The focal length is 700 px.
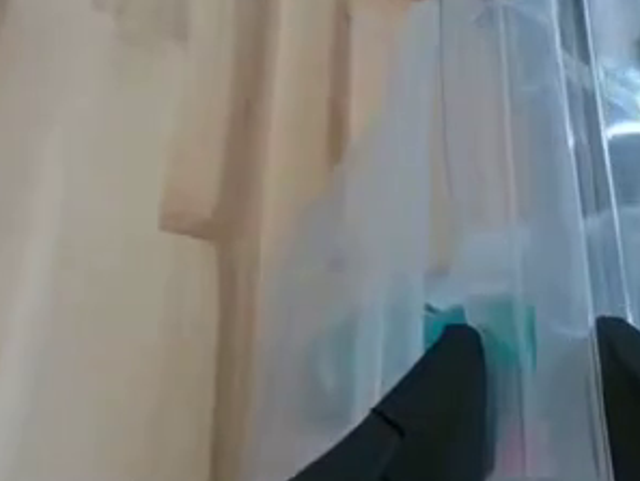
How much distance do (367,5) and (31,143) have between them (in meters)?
0.214

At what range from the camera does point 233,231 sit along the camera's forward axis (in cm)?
31.7

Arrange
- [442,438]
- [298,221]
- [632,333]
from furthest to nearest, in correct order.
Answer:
1. [298,221]
2. [632,333]
3. [442,438]

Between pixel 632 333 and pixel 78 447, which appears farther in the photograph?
pixel 78 447

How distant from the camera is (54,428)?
0.251 metres

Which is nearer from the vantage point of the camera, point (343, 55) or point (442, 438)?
point (442, 438)

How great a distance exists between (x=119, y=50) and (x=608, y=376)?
290 millimetres

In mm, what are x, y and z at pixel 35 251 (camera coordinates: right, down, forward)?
(-99, 4, 275)

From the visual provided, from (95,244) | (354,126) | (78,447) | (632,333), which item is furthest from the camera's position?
(354,126)

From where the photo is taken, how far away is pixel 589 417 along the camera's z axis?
3.65 inches

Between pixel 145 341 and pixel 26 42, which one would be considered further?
pixel 26 42

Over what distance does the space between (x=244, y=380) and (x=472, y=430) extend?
0.703ft

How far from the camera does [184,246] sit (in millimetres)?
303

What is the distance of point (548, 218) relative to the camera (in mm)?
108

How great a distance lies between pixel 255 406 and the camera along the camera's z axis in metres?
0.284

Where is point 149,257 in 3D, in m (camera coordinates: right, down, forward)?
(-0.064, 0.007, 0.295)

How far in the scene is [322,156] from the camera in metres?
0.358

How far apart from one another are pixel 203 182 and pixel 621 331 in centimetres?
24.8

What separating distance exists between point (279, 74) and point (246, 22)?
1.23 inches

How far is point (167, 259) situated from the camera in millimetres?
297

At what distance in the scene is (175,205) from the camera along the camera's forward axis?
1.017 ft

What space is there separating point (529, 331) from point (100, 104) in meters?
0.255

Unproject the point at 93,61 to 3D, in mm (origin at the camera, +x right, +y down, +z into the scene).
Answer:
(-93, -76, 323)
